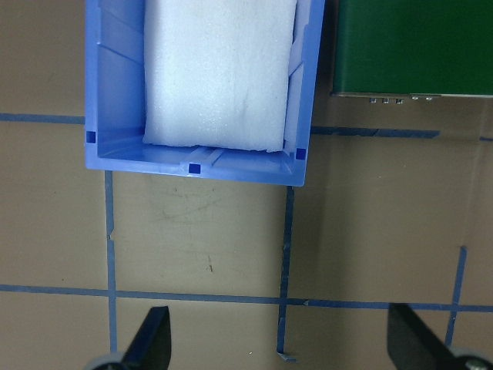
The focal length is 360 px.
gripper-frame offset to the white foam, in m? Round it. left 0.05, then up 0.18, then forward 0.26
